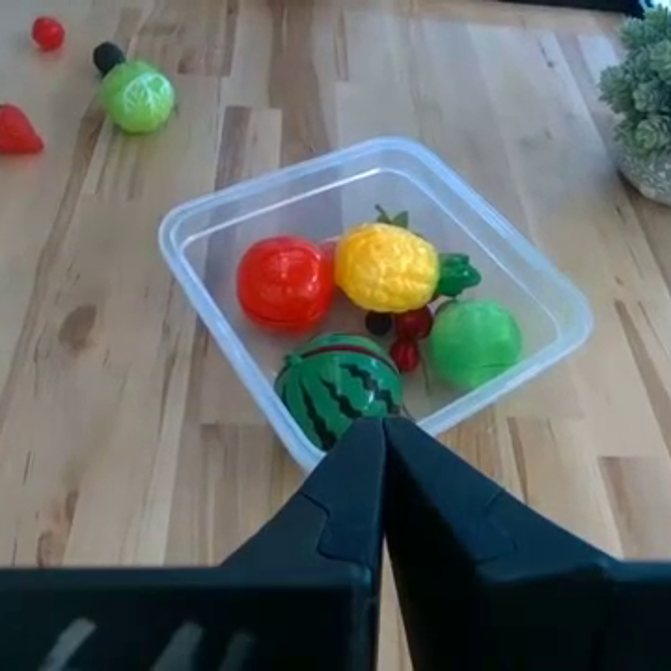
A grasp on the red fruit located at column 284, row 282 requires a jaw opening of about 6 cm.
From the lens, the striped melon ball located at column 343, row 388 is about 28 cm away.
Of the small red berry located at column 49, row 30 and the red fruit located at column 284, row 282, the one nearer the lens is the red fruit.
